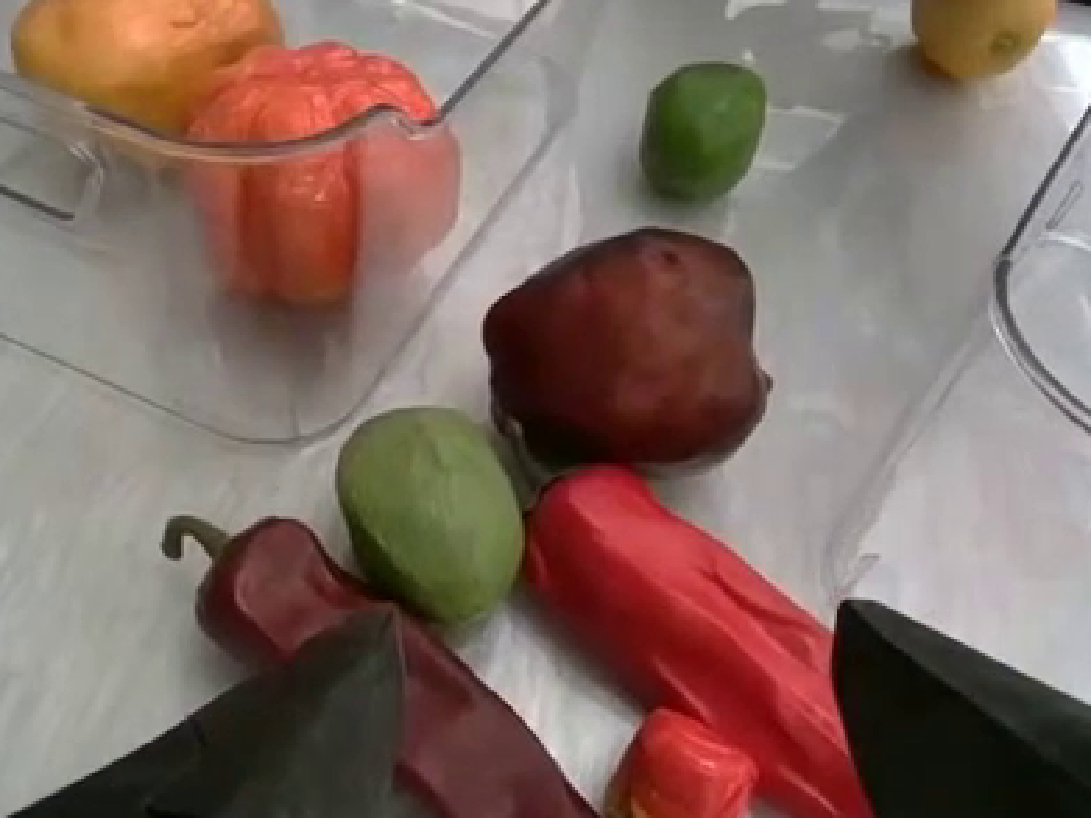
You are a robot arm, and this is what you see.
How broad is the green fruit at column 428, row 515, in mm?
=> 41mm
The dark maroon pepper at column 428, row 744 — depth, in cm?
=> The camera is 18.2cm from the dark maroon pepper at column 428, row 744.
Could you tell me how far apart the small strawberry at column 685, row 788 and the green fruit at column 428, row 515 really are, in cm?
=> I get 8.2cm.
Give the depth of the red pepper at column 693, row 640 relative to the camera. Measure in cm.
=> Roughly 21.4cm from the viewpoint.
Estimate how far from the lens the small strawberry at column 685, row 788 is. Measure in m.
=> I'd estimate 0.196m.
